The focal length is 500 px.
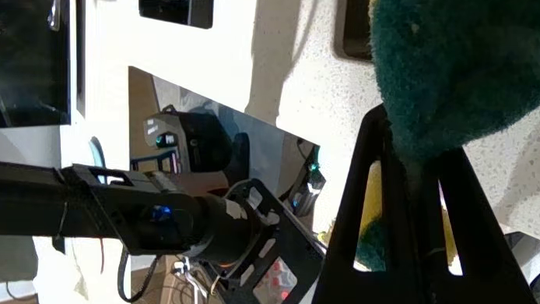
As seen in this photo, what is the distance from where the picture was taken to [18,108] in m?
1.55

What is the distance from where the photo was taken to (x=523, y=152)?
37.4cm

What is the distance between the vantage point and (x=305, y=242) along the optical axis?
0.68 metres

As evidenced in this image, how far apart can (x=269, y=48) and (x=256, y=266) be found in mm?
308

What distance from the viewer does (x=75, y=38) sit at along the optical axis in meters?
1.51

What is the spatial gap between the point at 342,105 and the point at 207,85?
0.35 meters

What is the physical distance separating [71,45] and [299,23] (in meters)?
1.08

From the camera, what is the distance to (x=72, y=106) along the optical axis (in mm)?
1597

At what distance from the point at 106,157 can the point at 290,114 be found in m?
0.93

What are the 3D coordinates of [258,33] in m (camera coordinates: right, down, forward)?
(-0.013, -0.168, 0.716)

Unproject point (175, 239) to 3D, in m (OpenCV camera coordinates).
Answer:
(-0.115, 0.110, 0.659)

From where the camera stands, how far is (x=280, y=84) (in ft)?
2.23

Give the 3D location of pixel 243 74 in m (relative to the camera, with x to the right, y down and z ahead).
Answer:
(-0.037, -0.116, 0.763)

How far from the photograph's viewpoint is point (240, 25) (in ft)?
2.48

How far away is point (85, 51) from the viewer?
57.36 inches

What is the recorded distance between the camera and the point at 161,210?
0.65 m

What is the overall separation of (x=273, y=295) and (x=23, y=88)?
1146 millimetres

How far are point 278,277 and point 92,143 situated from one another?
99.6 centimetres
